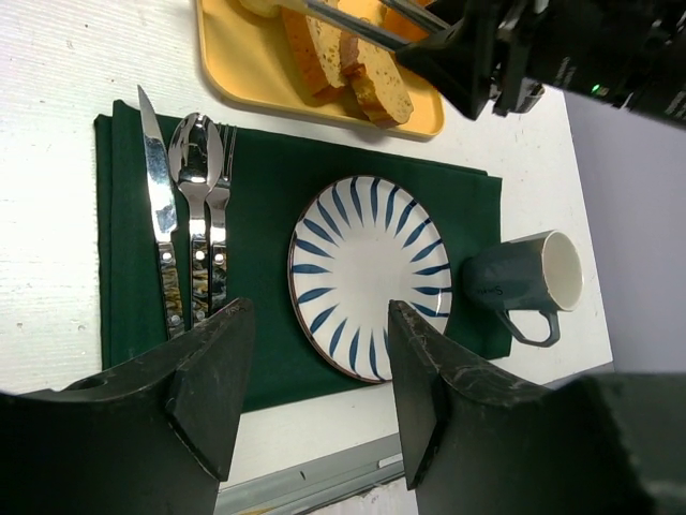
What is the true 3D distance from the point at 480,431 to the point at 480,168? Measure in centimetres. 57.4 cm
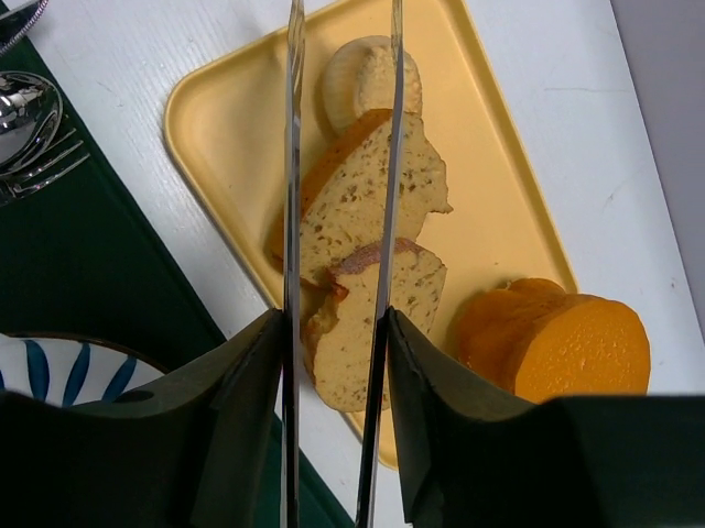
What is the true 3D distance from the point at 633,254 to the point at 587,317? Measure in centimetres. 19.3 cm
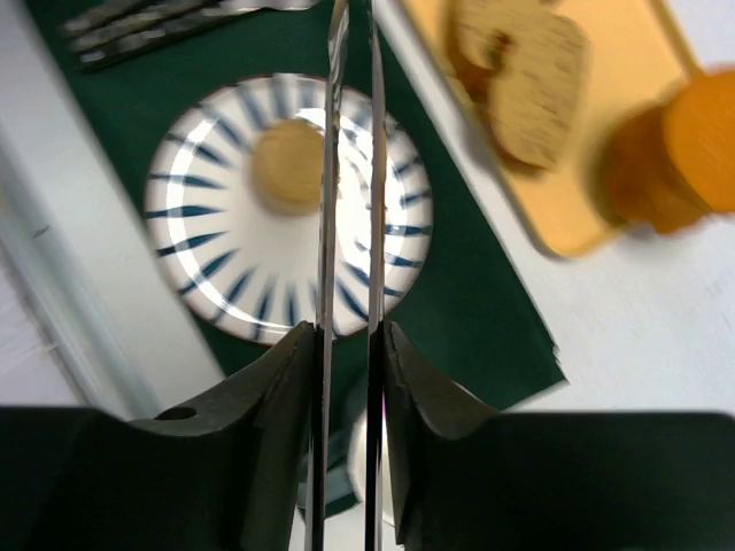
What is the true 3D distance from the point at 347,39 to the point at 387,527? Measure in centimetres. 38.2 cm
